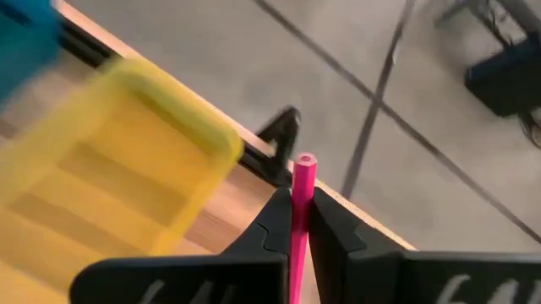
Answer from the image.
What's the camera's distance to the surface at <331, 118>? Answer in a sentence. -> Looking through the camera, the surface at <331, 118> is about 1.62 m away.
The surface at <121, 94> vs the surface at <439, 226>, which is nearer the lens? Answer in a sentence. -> Between the surface at <121, 94> and the surface at <439, 226>, the one closer to the camera is the surface at <121, 94>.
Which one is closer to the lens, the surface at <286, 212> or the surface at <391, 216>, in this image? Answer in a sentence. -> Comparing how far the surface at <286, 212> and the surface at <391, 216> are from the camera, the nearer is the surface at <286, 212>.
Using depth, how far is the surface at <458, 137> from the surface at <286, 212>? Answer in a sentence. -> Measured in 3D, the distance from the surface at <458, 137> to the surface at <286, 212> is 2.69 m.
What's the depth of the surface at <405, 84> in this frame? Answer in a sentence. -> In this image, the depth of the surface at <405, 84> is roughly 2.11 m.
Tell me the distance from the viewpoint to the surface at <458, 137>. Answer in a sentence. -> The camera is separated from the surface at <458, 137> by 2.28 m.
